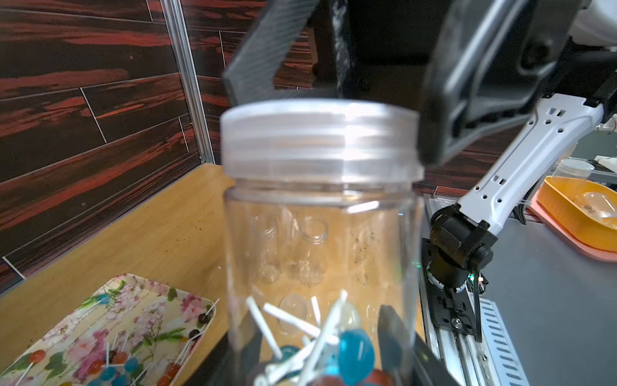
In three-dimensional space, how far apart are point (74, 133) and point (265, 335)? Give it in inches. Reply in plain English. Measured in 3D, the distance from point (74, 133) to point (265, 335) is 24.1 in.
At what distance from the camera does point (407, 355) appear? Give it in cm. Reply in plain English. The range from the camera to point (407, 355) is 6.2 cm.
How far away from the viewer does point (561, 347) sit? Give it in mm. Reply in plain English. Point (561, 347) has a depth from the camera of 349 mm.
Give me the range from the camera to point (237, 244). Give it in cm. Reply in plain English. Measured from the camera, point (237, 244) is 6.4 cm away.
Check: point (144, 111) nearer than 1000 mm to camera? Yes.
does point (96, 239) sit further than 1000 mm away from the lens No.
